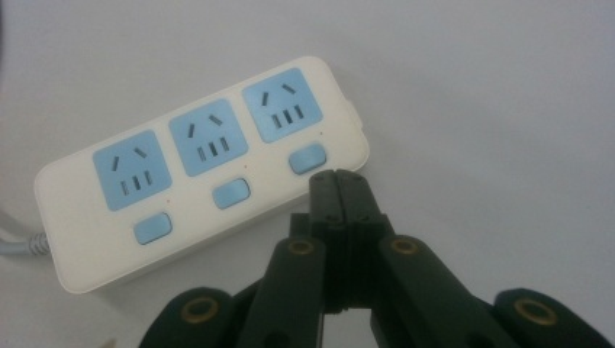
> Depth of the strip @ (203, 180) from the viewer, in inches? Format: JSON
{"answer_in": 6.3}
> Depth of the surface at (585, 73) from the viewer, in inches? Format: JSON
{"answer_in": 7.9}
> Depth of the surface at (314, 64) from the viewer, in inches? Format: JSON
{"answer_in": 6.8}
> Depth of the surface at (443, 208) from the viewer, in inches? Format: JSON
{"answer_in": 7.3}
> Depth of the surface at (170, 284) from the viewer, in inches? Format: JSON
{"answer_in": 7.0}
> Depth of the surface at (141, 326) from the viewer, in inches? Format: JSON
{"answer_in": 6.8}
